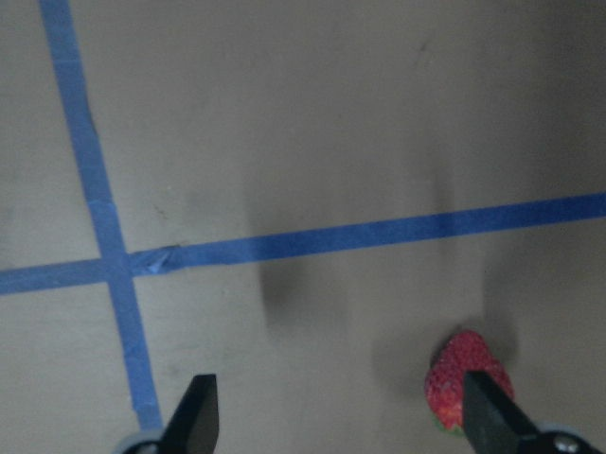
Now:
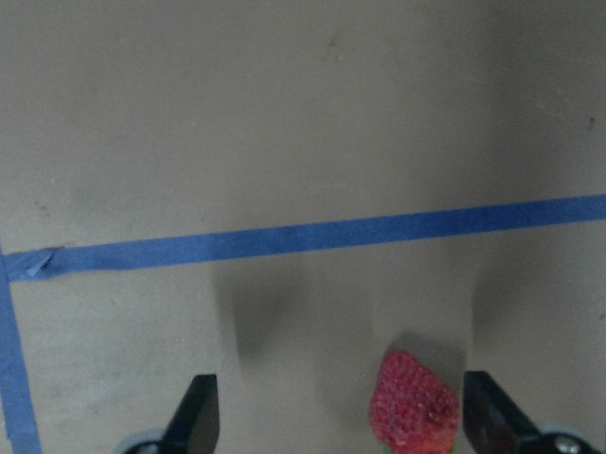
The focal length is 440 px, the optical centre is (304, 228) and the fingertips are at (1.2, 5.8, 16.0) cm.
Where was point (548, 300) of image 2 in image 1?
out of view
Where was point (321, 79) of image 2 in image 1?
[412, 84]
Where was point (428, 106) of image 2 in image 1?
[514, 103]
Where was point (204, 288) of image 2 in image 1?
[304, 279]
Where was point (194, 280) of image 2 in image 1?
[295, 272]
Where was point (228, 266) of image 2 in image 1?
[326, 259]
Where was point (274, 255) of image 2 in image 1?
[366, 248]
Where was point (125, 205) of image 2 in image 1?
[232, 207]
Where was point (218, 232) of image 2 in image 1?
[315, 229]
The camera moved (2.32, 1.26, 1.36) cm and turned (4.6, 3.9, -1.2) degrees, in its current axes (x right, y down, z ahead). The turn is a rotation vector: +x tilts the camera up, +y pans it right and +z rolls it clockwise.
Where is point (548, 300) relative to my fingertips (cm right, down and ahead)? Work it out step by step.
In image 1: out of view, so can't triangulate
Estimated depth: about 17.6 cm
Right of the camera = (x - centre x) * depth / focal length = (548 - 304) * 17.6 / 440 = 9.8 cm
Down from the camera = (y - centre y) * depth / focal length = (300 - 228) * 17.6 / 440 = 2.9 cm
From the fingertips = (right, down, depth) - fingertips = (9.8, 2.9, 17.6) - (1.2, 5.8, 16.0) = (8.6, -2.9, 1.6) cm
Between the fingers? no
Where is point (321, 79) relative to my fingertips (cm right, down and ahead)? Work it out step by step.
In image 1: (412, 84)
Lens distortion: small
Corrected for the turn = (412, 84) rotated by (-4.6, -3.9, 1.2) degrees = (381, 126)
Parallax in x = 381 - 321 = 60 px
Pixels from centre = 381 - 304 = 77 px
Depth = (focal length * move right - pixels from centre * move ahead) / parallax = (440 * 2.32 - 77 * 1.36) / 60 = (1020.8 - 104.72) / 60 = 916.08 / 60 = 15.3 cm
Right of the camera = (x - centre x) * depth / focal length = (321 - 304) * 15.3 / 440 = 0.6 cm
Down from the camera = (y - centre y) * depth / focal length = (79 - 228) * 15.3 / 440 = -5.2 cm
From the fingertips = (right, down, depth) - fingertips = (0.6, -5.2, 15.3) - (1.2, 5.8, 16.0) = (-0.6, -11.0, -0.7) cm
Between the fingers? no
